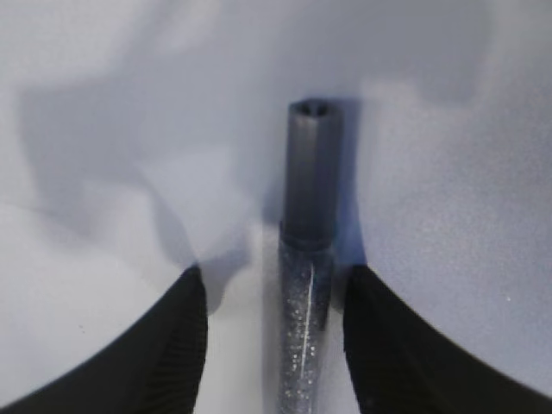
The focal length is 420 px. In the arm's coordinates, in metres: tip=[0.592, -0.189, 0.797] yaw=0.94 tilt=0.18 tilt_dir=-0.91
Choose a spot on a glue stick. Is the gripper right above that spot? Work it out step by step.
Glue stick: at (306, 285)
Spot straight below the gripper: (273, 279)
Offset right in the picture: about 0.009 m
Offset up in the picture: about 0.010 m
Picture right, in the arm's axes = (cos(yaw), sin(yaw)) = (cos(0.94), sin(0.94)) = (0.590, 0.808)
Picture up, in the arm's axes = (-sin(yaw), cos(yaw)) = (-0.808, 0.590)
Move = offset right * picture right + offset up * picture up = 0.009 * (0.590, 0.808) + 0.010 * (-0.808, 0.590) = (-0.003, 0.013) m
Target = tip + move = (0.592, -0.189) + (-0.003, 0.013) = (0.589, -0.176) m
Distance to move = sqrt((-0.003)^2 + 0.013^2) = 0.013 m
Lined up (within 0.02 m)? 0.013 < 0.02, so yes
